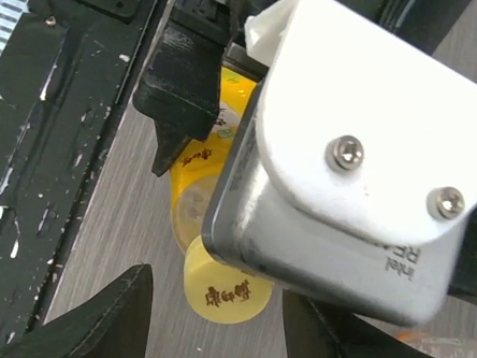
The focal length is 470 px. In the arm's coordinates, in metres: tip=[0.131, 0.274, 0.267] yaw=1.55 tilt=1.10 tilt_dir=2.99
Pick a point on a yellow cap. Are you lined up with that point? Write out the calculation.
Yellow cap: at (229, 295)
Going straight down, the gripper lands at: (214, 279)
Offset right in the image ≈ 0.007 m
Offset up in the image ≈ -0.005 m
Image right, in the arm's axes = (cos(yaw), sin(yaw)) = (cos(1.55), sin(1.55)) = (0.021, 1.000)
Image up, in the arm's axes = (-sin(yaw), cos(yaw)) = (-1.000, 0.021)
Move = offset right × image right + offset up × image up = 0.007 × (0.021, 1.000) + (-0.005) × (-1.000, 0.021) = (0.005, 0.007) m
Goal = tip + move = (0.131, 0.274) + (0.005, 0.007) = (0.136, 0.281) m
Length of the move = √(0.005² + 0.007²) = 0.009 m
Lined up (within 0.02 m)? 0.009 < 0.02, so yes
